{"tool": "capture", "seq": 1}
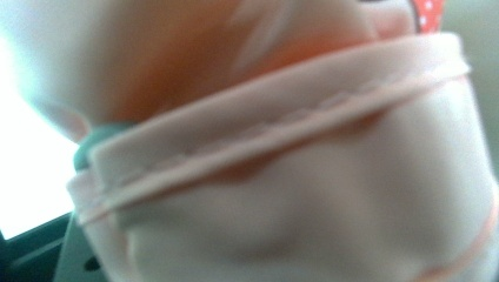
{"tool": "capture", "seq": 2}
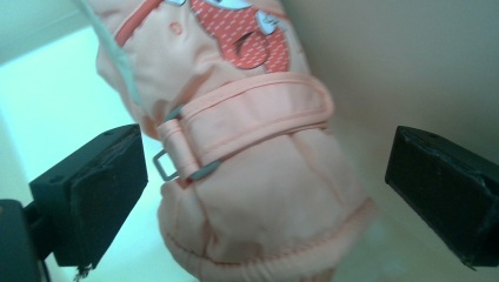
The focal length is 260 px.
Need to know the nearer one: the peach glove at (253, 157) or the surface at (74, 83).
The peach glove at (253, 157)
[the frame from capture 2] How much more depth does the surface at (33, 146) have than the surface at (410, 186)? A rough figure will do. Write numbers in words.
Ten centimetres
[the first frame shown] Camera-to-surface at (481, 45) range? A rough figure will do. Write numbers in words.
Thirteen centimetres
